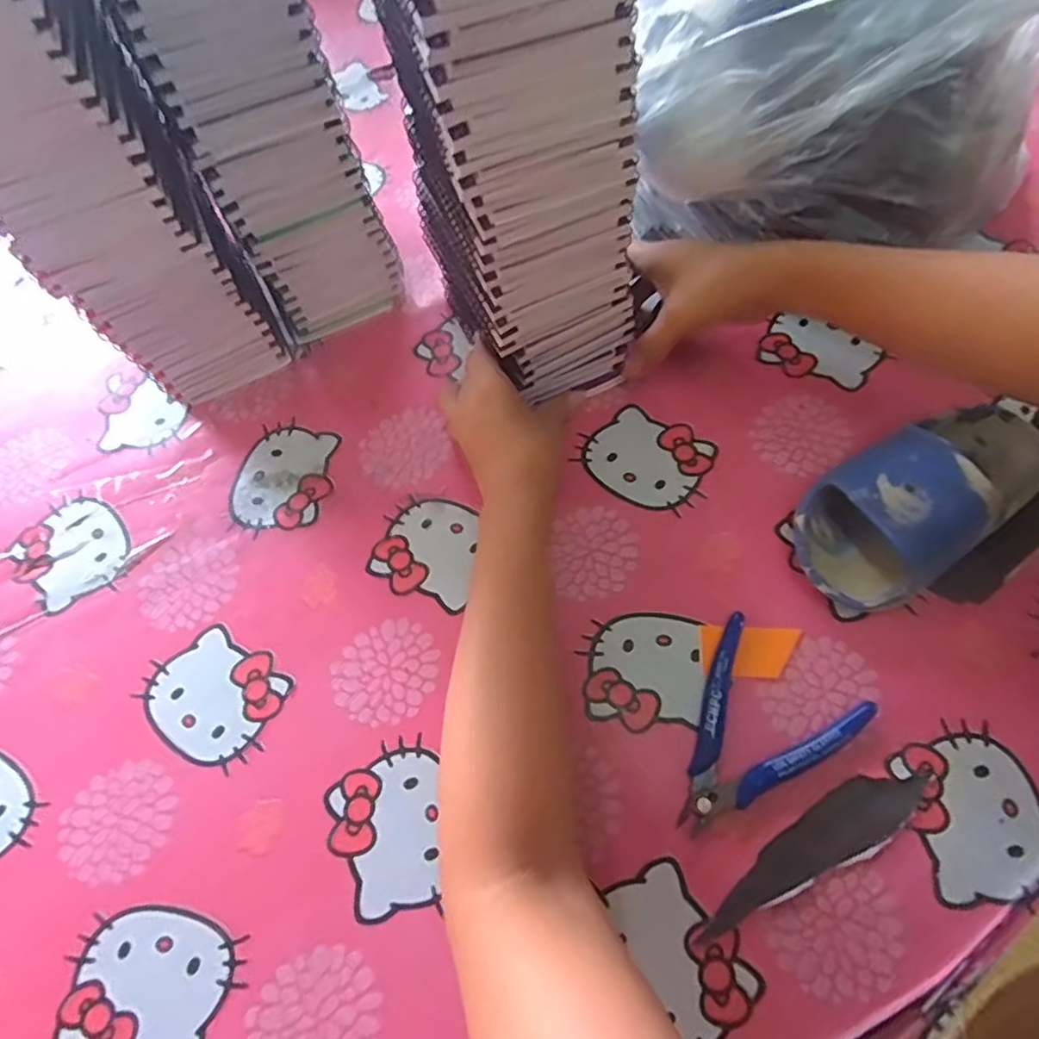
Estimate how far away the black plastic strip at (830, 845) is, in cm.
32.6
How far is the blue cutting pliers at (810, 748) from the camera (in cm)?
34.7
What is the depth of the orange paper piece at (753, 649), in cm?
37.2
